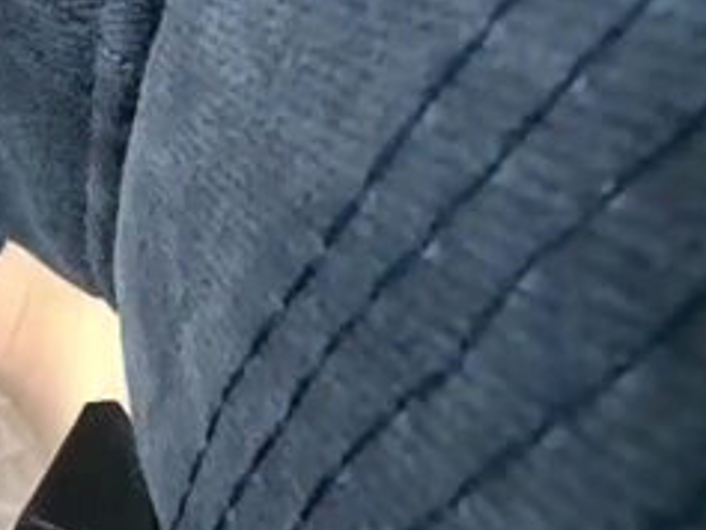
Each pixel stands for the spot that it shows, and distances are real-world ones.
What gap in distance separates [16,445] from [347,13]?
9.24 inches

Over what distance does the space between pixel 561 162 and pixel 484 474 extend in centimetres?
1.8

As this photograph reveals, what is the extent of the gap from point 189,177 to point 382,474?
32 millimetres

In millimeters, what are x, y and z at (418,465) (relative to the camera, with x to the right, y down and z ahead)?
(4, 12, 59)

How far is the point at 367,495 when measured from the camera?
0.203ft

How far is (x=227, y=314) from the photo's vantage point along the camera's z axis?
0.245ft

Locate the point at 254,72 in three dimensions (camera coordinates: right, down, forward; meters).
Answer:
(-0.008, -0.015, 0.074)

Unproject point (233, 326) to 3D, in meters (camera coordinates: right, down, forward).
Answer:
(-0.009, 0.005, 0.074)

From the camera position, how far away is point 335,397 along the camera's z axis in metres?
0.065

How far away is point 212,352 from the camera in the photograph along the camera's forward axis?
0.248 feet

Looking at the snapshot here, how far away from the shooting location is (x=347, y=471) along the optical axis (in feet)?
0.208

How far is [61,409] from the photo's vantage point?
11.33 inches

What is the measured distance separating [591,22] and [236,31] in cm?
3.1

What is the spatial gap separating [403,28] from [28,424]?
25.3 centimetres

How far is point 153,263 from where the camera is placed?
0.085 metres

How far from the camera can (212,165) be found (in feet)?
0.254

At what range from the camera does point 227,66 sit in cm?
7.7

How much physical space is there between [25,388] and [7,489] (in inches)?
1.76
